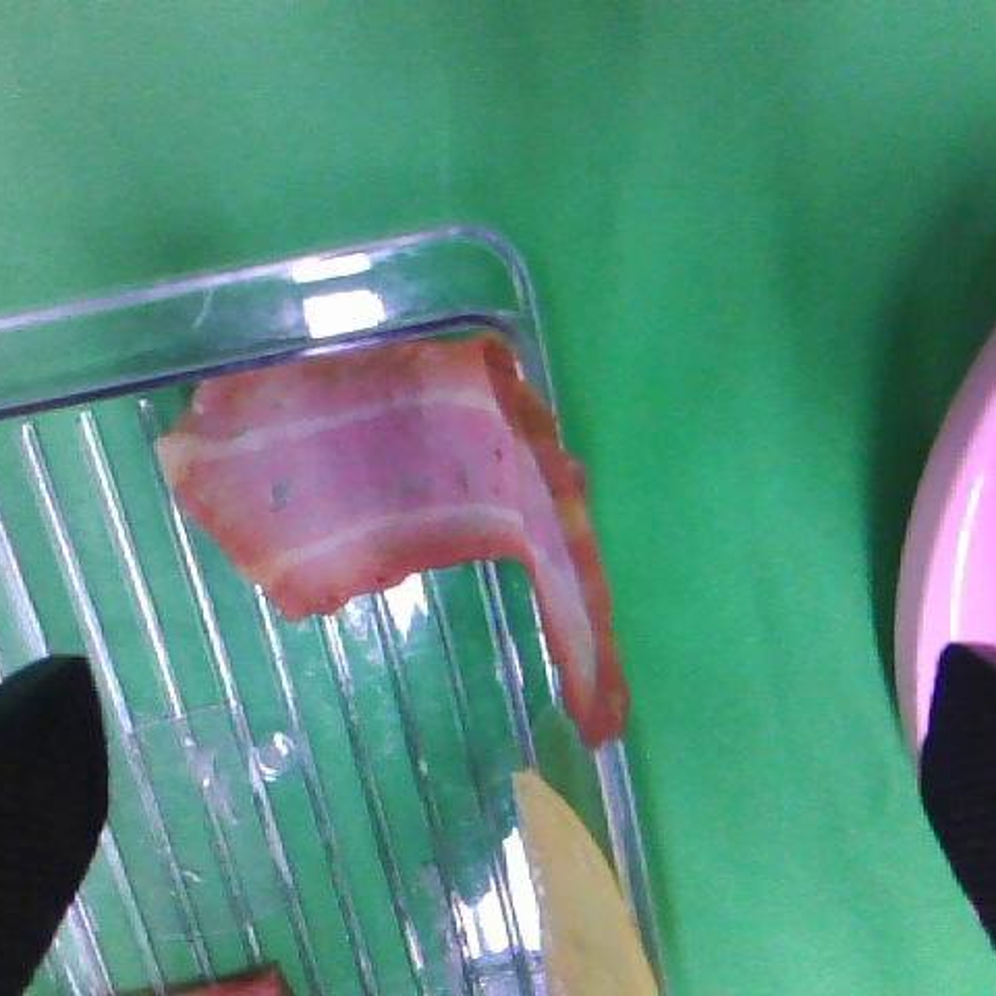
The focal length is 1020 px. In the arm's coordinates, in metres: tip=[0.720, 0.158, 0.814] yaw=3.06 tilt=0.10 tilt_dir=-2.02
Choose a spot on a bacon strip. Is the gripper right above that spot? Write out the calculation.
Bacon strip: at (341, 476)
Going straight down, the gripper lands at: (494, 519)
Gap right in the picture ~ -0.028 m
Gap up in the picture ~ 0.008 m
Picture right, in the arm's axes = (cos(yaw), sin(yaw)) = (cos(3.06), sin(3.06)) = (-0.997, 0.082)
Picture up, in the arm's axes = (-sin(yaw), cos(yaw)) = (-0.082, -0.997)
Move = gap right * picture right + gap up * picture up = -0.028 * (-0.997, 0.082) + 0.008 * (-0.082, -0.997) = (0.027, -0.010) m
Goal = tip + move = (0.720, 0.158) + (0.027, -0.010) = (0.747, 0.148) m
Length of the move = sqrt(0.027**2 + (-0.010)**2) = 0.029 m
Lined up (within 0.02 m)? 0.029 >= 0.02, so no
